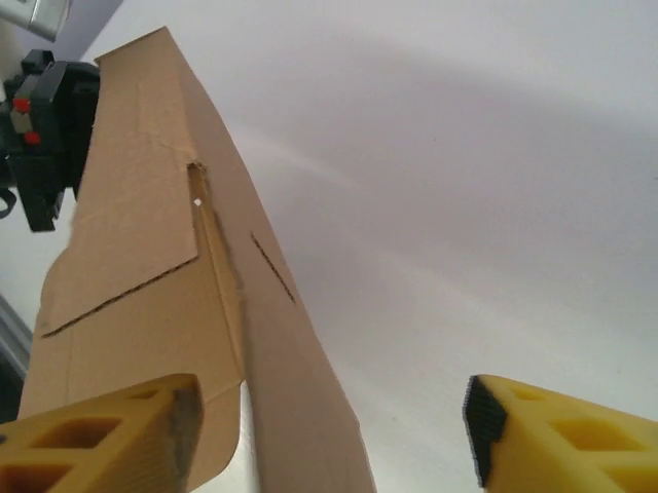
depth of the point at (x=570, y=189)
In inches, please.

Maybe 12.5in.

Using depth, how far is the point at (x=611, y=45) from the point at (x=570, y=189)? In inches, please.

~5.5in

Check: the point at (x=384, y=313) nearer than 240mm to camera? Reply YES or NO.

NO

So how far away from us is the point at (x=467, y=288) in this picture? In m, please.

Its depth is about 0.322m.

